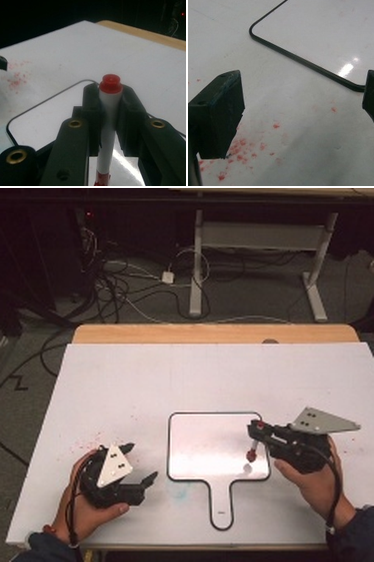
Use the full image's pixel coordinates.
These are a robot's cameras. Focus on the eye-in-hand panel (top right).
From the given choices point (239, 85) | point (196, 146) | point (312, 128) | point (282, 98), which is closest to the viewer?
point (196, 146)

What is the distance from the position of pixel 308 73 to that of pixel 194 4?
24.5cm

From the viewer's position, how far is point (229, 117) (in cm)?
9.1

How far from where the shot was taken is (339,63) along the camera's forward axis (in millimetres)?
157

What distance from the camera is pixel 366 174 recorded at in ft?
0.349

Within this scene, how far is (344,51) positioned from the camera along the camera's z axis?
16.3cm

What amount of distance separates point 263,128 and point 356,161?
7.1 centimetres

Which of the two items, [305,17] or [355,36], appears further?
[305,17]

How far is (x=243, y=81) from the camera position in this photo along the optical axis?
0.174 m

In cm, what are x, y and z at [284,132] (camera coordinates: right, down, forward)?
(0.3, 3.0, 13.5)

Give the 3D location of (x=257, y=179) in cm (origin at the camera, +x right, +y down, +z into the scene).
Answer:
(-1.5, 5.7, 12.0)

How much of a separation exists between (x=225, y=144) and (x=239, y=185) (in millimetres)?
51

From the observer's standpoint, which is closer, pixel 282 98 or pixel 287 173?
pixel 287 173

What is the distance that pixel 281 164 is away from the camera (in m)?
0.122

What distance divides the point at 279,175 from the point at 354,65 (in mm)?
107

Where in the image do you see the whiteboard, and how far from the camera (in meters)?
(350, 27), 0.181 meters

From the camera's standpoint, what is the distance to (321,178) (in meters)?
0.111

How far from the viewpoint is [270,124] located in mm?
141
